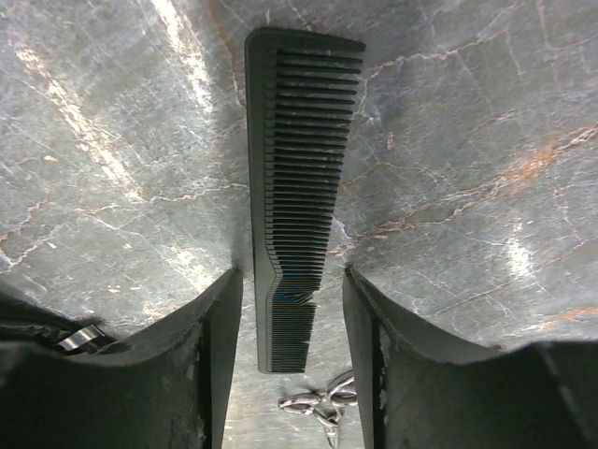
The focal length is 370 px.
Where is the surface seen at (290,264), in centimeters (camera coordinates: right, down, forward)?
(-0.3, 1.5, 14.4)

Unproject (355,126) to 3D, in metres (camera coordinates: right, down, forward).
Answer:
(0.017, -0.028, 0.103)

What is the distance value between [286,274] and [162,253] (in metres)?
0.05

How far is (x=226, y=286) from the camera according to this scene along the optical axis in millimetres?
119

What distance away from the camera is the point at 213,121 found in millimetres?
103

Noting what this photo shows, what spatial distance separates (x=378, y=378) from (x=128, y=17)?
0.10 m

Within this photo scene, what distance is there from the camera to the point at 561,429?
3.3 cm

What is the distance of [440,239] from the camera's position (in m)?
0.14

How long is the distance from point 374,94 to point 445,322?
0.12 metres

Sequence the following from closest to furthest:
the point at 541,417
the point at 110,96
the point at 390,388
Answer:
the point at 541,417 → the point at 390,388 → the point at 110,96

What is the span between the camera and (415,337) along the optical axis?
0.263ft

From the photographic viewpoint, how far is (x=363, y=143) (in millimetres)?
107

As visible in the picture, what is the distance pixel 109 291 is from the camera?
0.538 feet

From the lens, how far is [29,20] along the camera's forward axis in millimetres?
86

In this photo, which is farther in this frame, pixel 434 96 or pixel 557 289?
pixel 557 289

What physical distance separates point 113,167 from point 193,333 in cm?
6.4

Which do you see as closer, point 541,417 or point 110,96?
point 541,417

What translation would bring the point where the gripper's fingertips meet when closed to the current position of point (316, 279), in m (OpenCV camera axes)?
(0.010, 0.001, 0.002)

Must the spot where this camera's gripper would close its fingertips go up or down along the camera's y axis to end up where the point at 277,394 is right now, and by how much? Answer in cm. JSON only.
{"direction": "down", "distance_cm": 9.3}

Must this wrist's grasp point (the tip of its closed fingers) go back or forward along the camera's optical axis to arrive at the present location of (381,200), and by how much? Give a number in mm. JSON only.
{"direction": "back", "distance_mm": 26}

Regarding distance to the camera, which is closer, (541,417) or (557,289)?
(541,417)

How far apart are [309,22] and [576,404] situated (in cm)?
8.5

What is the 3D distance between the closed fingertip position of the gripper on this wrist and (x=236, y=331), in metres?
0.03

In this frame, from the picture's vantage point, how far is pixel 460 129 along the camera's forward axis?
0.10m

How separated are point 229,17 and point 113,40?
0.097 feet

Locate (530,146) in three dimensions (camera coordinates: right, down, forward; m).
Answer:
(0.068, -0.023, 0.106)

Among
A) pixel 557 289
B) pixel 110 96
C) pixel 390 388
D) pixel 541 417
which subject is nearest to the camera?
pixel 541 417
